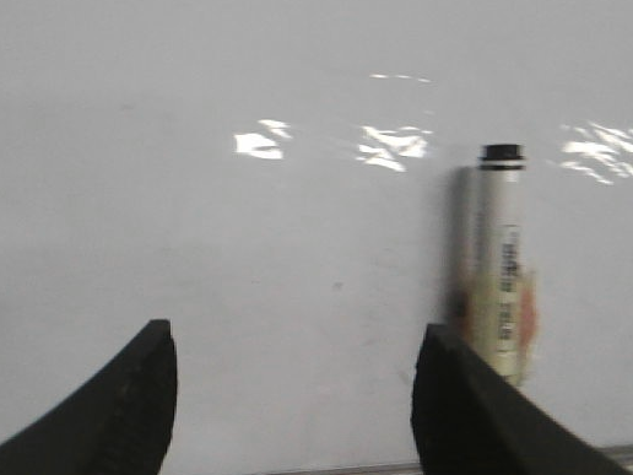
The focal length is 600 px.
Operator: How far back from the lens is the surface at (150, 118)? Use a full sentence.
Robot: The camera sees the surface at (150, 118) at a depth of 21.2 centimeters.
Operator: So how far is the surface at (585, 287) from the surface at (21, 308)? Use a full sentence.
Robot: A string stretched from the surface at (585, 287) to the surface at (21, 308) would measure 21.4 centimeters.
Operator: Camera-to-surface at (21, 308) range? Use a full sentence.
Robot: Measured from the camera, the surface at (21, 308) is 21.3 centimeters away.
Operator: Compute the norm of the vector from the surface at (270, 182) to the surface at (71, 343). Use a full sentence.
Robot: The straight-line distance between the surface at (270, 182) and the surface at (71, 343) is 9.1 centimeters.
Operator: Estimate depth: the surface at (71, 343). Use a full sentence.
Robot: In camera coordinates, the surface at (71, 343) has a depth of 21.7 centimeters.
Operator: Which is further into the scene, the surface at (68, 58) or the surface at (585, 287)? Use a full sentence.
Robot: Given the surface at (68, 58) and the surface at (585, 287), the farther one from the lens is the surface at (585, 287).
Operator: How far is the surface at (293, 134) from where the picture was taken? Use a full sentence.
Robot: The surface at (293, 134) is at a depth of 22.0 centimeters.
